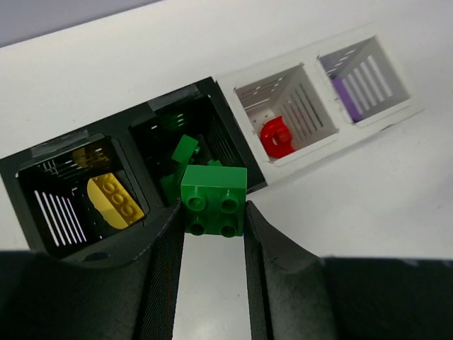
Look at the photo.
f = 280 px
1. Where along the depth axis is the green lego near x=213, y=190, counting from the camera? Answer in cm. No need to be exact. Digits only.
13
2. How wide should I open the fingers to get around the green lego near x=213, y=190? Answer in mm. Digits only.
31
